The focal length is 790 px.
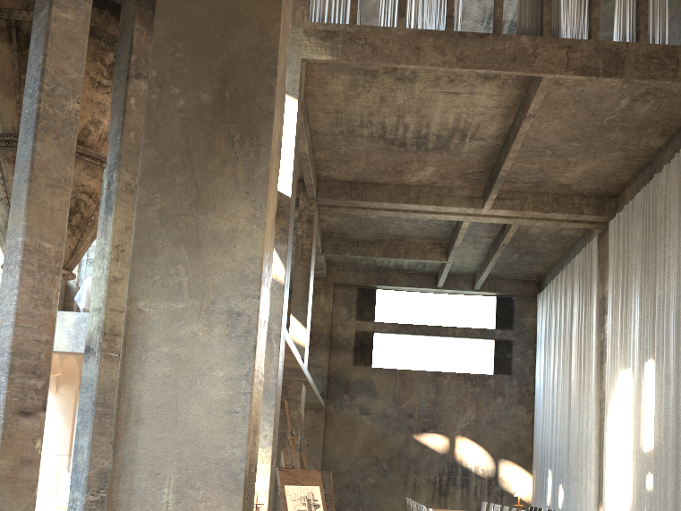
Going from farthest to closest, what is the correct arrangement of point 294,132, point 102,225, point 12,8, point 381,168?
point 381,168 → point 294,132 → point 12,8 → point 102,225

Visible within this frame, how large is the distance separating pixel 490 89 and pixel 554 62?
1.99 meters

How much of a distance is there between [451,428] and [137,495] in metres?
24.3

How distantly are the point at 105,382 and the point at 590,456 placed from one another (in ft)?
55.1

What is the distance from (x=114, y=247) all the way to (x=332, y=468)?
74.3ft

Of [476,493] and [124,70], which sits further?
[476,493]

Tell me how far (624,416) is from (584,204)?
605 centimetres

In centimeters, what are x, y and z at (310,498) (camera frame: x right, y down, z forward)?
(-26, 202, 638)

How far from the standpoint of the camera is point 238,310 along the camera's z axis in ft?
21.3

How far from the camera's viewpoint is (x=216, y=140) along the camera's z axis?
22.6 feet

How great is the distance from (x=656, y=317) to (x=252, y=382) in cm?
1316

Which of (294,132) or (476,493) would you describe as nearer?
(294,132)

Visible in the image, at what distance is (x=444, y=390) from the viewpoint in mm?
29608

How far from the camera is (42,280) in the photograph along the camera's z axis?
5.92 meters

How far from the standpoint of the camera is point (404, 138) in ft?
62.2

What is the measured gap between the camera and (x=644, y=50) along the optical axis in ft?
47.9

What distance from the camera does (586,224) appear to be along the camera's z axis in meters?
22.1

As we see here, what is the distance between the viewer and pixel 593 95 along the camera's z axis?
1631cm

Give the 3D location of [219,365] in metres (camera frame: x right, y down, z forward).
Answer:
(-0.98, 0.89, 6.36)

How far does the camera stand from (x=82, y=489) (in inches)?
283

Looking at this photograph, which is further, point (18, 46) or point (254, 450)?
point (18, 46)

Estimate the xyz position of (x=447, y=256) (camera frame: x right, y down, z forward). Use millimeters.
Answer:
(3628, 38, 26724)

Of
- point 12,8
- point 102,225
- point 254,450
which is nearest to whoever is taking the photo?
point 254,450
